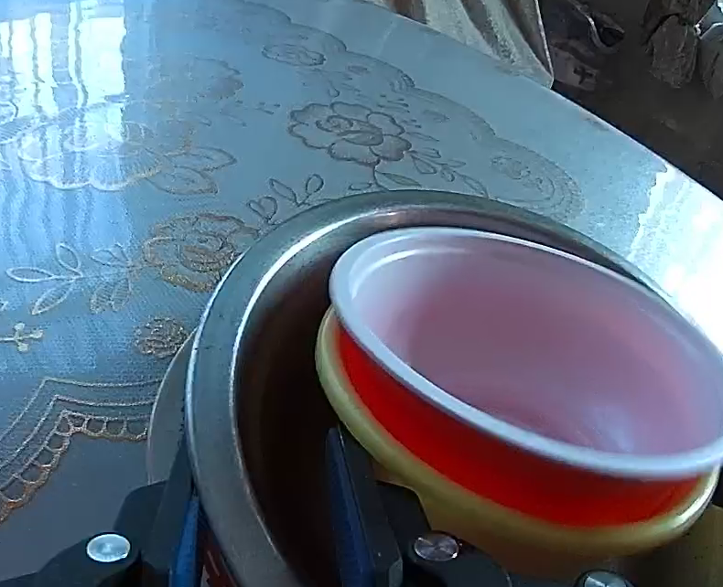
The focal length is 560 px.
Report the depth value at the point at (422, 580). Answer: around 76 mm
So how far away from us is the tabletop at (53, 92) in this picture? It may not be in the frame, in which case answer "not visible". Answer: around 339 mm
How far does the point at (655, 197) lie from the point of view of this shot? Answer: around 435 mm
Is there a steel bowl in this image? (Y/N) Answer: Y
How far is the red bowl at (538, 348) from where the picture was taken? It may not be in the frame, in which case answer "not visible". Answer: around 172 mm
